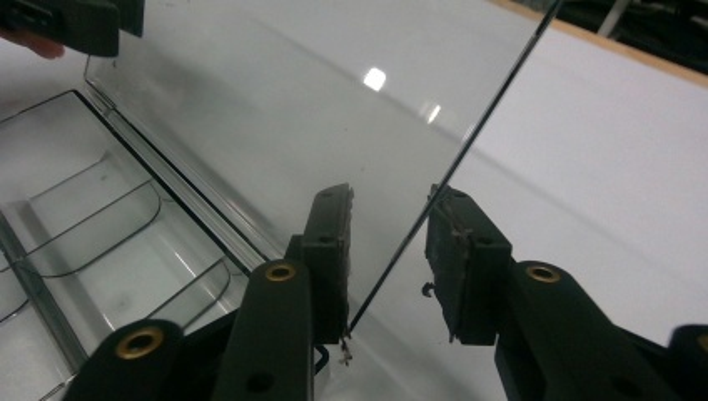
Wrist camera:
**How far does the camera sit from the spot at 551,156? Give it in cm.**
Roughly 21.8 cm.

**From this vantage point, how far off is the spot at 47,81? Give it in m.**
Looks like 0.250 m.

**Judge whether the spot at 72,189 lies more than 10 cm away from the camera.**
Yep

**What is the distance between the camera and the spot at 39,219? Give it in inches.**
About 7.2 in.

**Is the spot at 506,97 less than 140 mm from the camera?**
Nope

